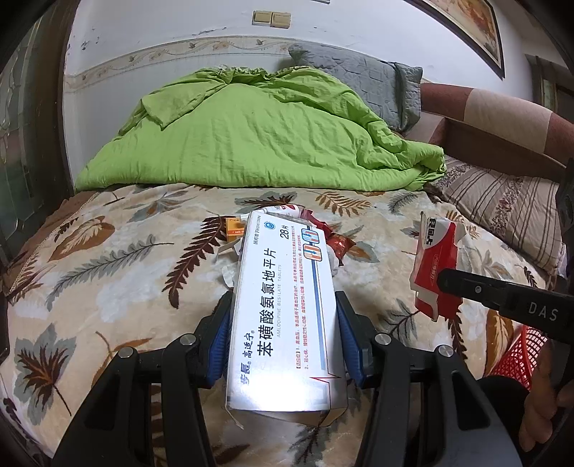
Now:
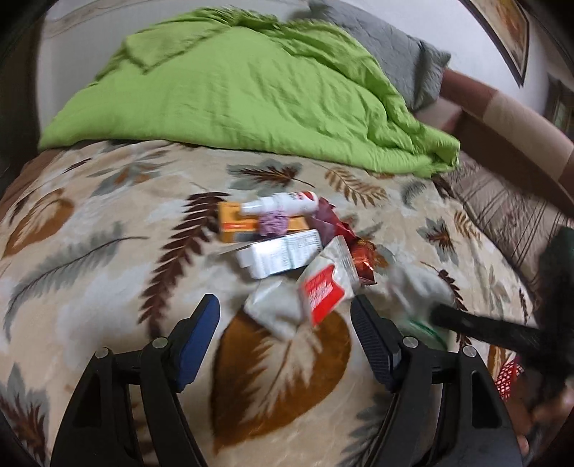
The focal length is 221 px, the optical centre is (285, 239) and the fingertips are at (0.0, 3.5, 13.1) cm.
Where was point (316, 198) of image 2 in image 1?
[300, 210]
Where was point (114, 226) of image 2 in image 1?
[148, 238]
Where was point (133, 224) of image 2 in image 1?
[162, 236]
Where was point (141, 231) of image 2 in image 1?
[169, 240]
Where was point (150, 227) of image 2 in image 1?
[175, 237]
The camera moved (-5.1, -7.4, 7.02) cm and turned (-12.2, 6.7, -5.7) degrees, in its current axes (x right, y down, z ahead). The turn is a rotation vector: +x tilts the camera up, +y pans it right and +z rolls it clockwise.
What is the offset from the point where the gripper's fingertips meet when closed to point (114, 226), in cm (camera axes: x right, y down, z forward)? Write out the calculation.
Same point in image 1: (148, 238)
Lens distortion: large, but it mostly cancels out here
Without the rotation = (148, 238) rotated by (12.2, -6.7, 5.7) degrees = (107, 171)
Parallax in y = 171 - 226 = -55 px
Pixels from centre = 171 - 239 = -68 px
Depth = (focal length × move down - pixels from centre × move ahead) / parallax = (221 × (-7.4) - (-68) × 7.02) / (-55) = (-1635.4 - (-477.36)) / (-55) = -1158.04 / (-55) = 21.1 cm
Right of the camera ≈ -21.0 cm
Down from the camera ≈ -1.6 cm
From the fingertips = (right, down, depth) - fingertips = (-21.0, -1.6, 21.1) - (0.0, 3.5, 13.1) = (-21.0, -5.1, 8.0) cm
Between the fingers? no
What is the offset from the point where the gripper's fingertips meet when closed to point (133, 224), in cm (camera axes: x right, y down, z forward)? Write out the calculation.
Same point in image 1: (162, 236)
Lens distortion: large, but it mostly cancels out here
Without the rotation = (162, 236) rotated by (12.2, -6.7, 5.7) degrees = (124, 171)
Parallax in y = 171 - 224 = -53 px
Pixels from centre = 171 - 239 = -68 px
Depth = (focal length × move down - pixels from centre × move ahead) / parallax = (221 × (-7.4) - (-68) × 7.02) / (-53) = (-1635.4 - (-477.36)) / (-53) = -1158.04 / (-53) = 21.8 cm
Right of the camera ≈ -18.2 cm
Down from the camera ≈ -1.8 cm
From the fingertips = (right, down, depth) - fingertips = (-18.2, -1.8, 21.8) - (0.0, 3.5, 13.1) = (-18.2, -5.3, 8.7) cm
Between the fingers? no
